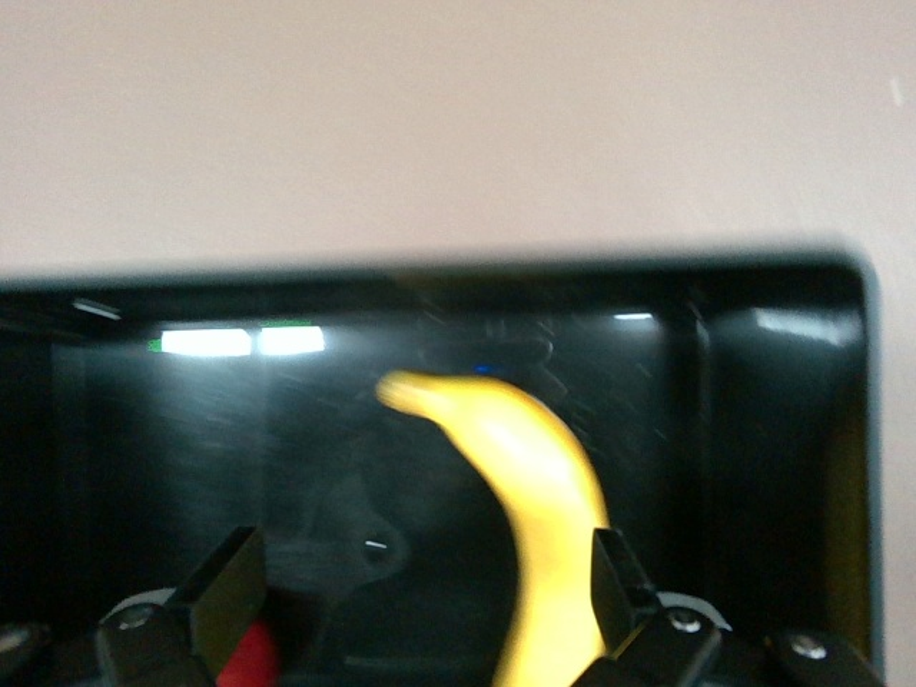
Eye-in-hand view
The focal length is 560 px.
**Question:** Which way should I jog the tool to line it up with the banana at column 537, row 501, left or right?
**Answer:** Right.

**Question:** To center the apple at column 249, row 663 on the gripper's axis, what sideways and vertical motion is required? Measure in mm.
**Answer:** Left: 76 mm / down: 70 mm.

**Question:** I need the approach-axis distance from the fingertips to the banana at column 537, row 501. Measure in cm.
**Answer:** 5.5 cm.

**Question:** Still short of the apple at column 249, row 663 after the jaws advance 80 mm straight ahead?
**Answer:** No.

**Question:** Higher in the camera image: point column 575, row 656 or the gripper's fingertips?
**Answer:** The gripper's fingertips.

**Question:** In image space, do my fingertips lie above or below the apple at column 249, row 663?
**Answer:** Above.

